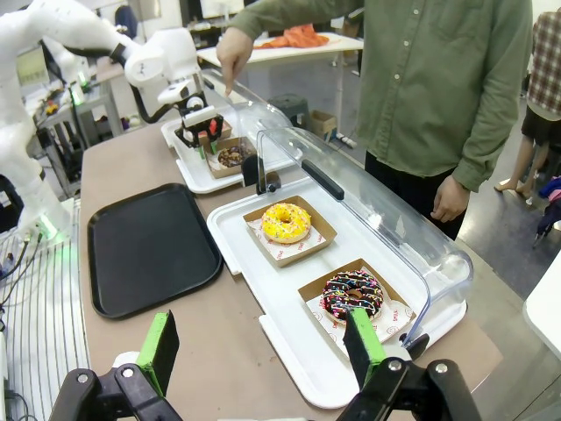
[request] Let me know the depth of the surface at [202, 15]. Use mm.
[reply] ~3009 mm
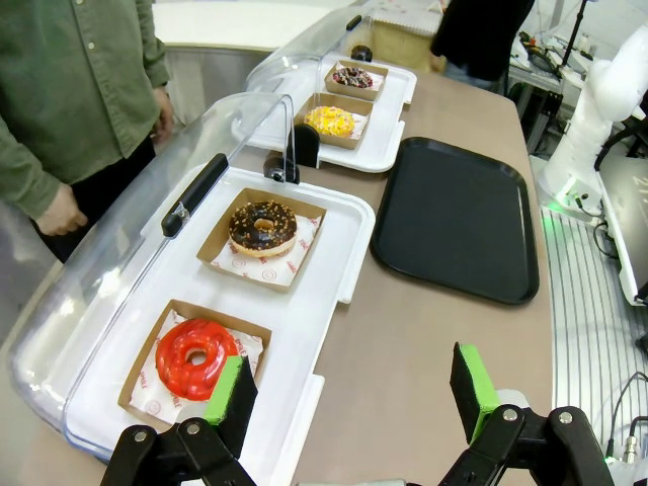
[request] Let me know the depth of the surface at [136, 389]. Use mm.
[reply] ~349 mm
